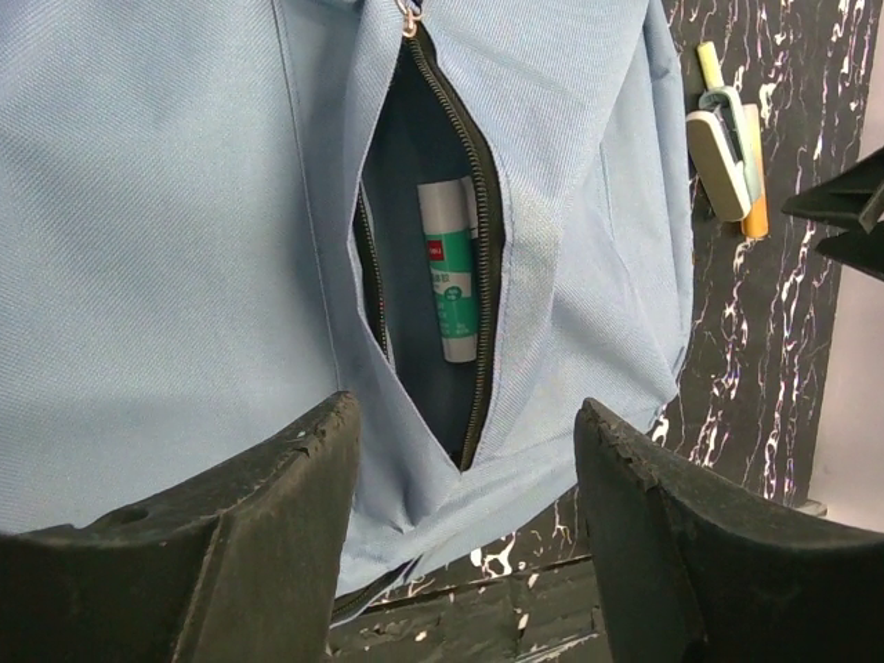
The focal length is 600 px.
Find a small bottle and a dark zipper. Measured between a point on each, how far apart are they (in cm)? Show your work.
Small bottle: at (442, 194), depth ~ 25.3 cm
Dark zipper: at (365, 242), depth ~ 20.8 cm
Gap across the image ~ 3.7 cm
Depth gap = 25.3 - 20.8 = 4.5 cm
Total distance = sqrt(gap across the image**2 + depth gap**2) = sqrt(3.7**2 + 4.5**2) = 5.8 cm
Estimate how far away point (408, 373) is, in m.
0.269
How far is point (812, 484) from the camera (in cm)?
73.3
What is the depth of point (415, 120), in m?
0.244
